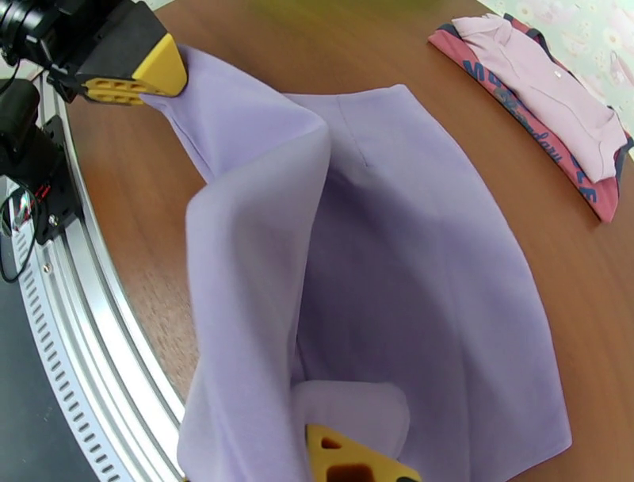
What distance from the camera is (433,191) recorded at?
0.269 metres

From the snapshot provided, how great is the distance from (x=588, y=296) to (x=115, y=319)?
18.13 inches

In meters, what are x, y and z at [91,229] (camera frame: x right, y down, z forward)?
(-0.207, -0.031, 0.266)

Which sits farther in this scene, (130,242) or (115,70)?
(130,242)

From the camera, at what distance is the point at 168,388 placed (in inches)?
9.13

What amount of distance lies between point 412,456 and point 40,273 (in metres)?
0.385

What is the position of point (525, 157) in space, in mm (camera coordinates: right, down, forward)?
(237, -114, 290)

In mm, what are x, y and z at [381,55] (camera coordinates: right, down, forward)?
(86, -241, 324)

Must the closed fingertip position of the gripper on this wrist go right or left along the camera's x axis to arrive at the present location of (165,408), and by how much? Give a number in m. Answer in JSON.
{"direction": "left", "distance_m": 0.116}

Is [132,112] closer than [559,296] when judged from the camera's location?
No

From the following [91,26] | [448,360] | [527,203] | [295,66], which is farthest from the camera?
[295,66]

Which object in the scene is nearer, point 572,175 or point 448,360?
point 448,360

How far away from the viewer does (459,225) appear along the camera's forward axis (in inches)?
10.26

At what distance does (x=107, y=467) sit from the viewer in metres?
0.209

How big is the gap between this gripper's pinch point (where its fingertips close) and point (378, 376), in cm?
15.7

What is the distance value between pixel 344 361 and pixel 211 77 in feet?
0.697

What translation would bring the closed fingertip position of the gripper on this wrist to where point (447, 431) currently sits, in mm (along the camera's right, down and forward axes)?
(108, 86, 131)

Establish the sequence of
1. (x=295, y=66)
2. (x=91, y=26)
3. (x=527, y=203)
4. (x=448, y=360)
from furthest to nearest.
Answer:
1. (x=295, y=66)
2. (x=527, y=203)
3. (x=448, y=360)
4. (x=91, y=26)

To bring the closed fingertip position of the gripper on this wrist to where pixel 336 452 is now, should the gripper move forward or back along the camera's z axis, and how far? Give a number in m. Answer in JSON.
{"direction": "back", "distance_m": 0.018}

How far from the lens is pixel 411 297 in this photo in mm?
249

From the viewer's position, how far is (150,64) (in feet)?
0.476

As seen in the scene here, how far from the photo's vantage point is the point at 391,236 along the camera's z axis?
0.856 feet

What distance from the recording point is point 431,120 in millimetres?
291

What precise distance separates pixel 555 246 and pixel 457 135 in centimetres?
15.2

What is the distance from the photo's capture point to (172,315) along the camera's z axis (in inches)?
9.70

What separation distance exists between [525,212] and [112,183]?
1.339 ft

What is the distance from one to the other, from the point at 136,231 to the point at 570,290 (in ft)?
1.374
